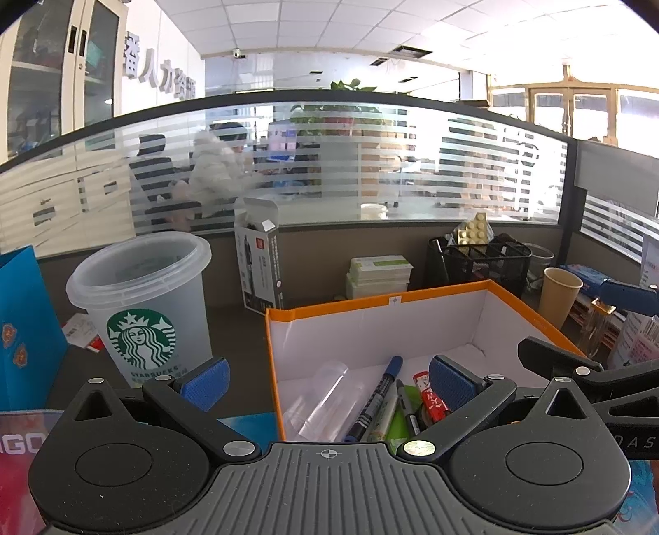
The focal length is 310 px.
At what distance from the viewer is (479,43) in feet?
9.411

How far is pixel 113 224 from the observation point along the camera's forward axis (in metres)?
0.428

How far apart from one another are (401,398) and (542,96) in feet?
16.979

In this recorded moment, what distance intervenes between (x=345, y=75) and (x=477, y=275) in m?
5.108

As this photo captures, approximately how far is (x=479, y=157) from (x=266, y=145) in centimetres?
37.9

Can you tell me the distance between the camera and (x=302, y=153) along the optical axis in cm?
44.4

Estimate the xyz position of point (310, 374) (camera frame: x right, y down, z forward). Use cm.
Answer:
(-2.3, 10.8, 35.6)

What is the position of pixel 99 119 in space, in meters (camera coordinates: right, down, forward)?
(-0.910, -0.648, 0.819)

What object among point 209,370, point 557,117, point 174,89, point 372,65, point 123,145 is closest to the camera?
point 209,370

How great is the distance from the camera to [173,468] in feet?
0.159

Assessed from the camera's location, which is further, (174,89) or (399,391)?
(174,89)

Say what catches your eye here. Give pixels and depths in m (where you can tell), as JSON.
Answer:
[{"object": "orange-rimmed white box", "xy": [383, 299], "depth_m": 0.333}, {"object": "black mesh organizer", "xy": [486, 261]}, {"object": "blue-capped marker", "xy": [377, 397], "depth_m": 0.311}, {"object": "paper cup", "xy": [558, 296], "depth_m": 0.398}, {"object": "clear plastic tube", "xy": [325, 401]}, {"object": "blue bag", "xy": [25, 329]}]

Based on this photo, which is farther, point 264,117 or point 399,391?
point 264,117

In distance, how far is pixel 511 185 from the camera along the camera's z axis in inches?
20.54

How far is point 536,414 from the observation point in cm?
6.3

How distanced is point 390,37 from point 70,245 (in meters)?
4.516

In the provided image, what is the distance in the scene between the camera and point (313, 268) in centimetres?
52.0

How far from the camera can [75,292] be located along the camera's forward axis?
20.7cm
